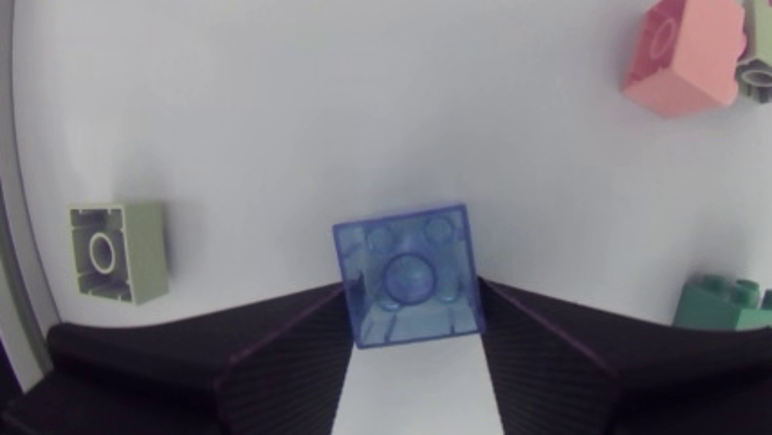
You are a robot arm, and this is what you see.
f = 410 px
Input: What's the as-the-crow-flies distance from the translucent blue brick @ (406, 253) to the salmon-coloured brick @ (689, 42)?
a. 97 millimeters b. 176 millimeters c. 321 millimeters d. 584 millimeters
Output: a. 97 millimeters
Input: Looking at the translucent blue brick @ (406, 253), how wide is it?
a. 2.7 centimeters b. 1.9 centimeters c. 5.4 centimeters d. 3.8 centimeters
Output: d. 3.8 centimeters
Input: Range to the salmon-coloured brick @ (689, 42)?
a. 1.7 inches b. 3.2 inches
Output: b. 3.2 inches
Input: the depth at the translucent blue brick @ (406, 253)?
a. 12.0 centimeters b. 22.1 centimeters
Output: a. 12.0 centimeters
